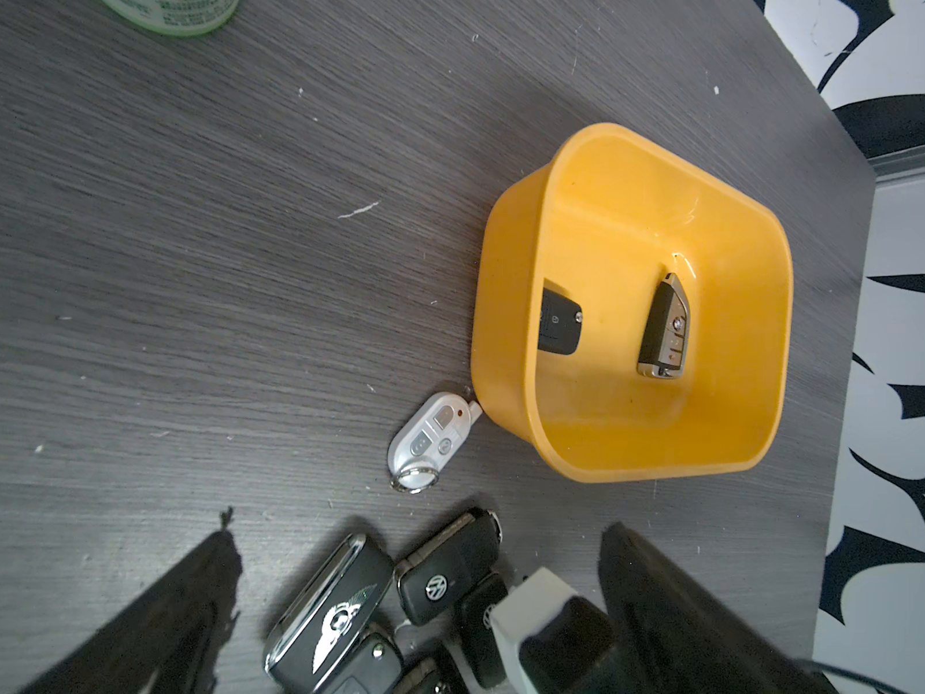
the black flip key at column 454, row 560 grip opening (centimetres) = 4
object length the black flip key at column 454, row 560 (centimetres) = 7
camera range to the silver car key at column 319, row 630 (centimetres) = 18
